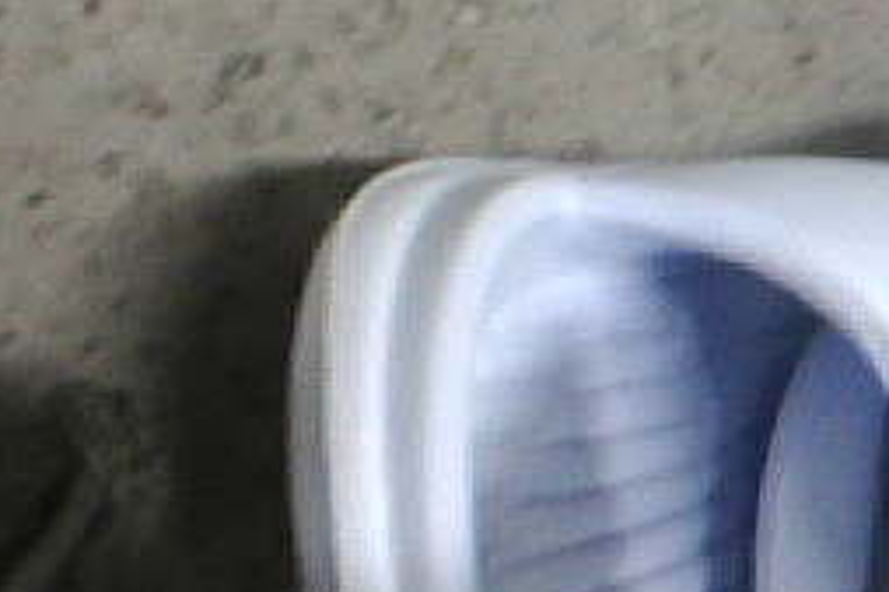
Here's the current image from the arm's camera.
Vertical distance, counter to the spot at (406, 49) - 0 inches.
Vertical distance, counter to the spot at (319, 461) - 1 inch.
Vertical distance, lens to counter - 5 inches.
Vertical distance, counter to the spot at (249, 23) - 0 inches.
